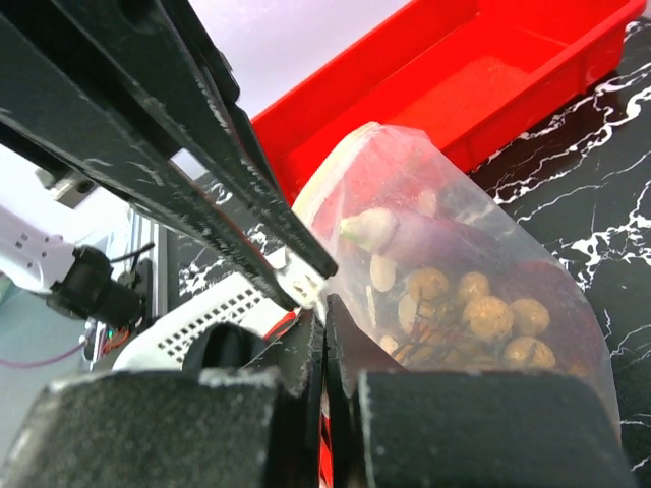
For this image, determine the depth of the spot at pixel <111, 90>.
Somewhere near 3.6 in.
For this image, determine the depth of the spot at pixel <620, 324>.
Somewhere near 12.4 in.
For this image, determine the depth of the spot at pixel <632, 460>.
Somewhere near 10.6 in.
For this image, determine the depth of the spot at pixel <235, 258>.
Somewhere near 4.1 in.
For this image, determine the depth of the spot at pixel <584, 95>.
Somewhere near 17.7 in.
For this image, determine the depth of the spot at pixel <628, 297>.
Somewhere near 12.7 in.
